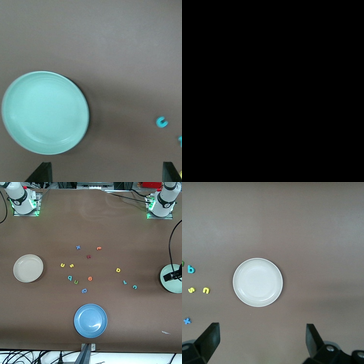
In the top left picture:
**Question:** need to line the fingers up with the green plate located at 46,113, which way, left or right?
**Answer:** left

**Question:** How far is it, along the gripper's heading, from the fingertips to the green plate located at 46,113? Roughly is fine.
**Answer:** 29 cm

